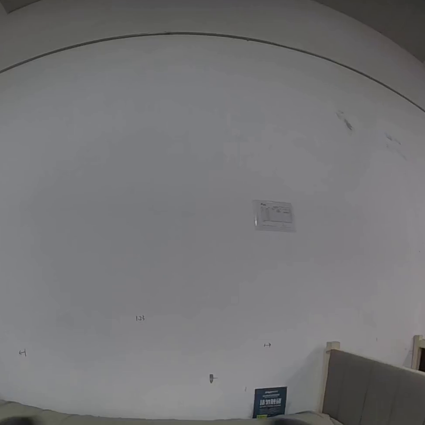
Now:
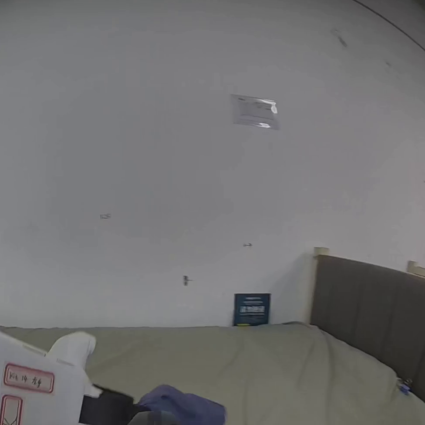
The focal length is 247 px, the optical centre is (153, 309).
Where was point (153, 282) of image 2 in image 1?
[181, 379]
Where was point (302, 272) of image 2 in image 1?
[315, 364]
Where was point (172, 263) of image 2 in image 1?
[199, 363]
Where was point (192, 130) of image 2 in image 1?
[220, 238]
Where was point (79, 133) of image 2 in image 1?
[117, 234]
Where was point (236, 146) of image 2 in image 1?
[258, 252]
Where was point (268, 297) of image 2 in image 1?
[284, 390]
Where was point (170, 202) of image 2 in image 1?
[199, 307]
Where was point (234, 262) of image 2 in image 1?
[255, 360]
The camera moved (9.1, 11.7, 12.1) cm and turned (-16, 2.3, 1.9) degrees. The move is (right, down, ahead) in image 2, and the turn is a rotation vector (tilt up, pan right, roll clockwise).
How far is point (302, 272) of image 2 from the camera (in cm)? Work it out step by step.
Match in image 1: (315, 364)
Lens distortion: too large to triangulate
Depth ≈ 100.5 cm
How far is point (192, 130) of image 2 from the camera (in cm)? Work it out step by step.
Match in image 1: (220, 238)
Lens distortion: too large to triangulate
Depth ≈ 85.8 cm
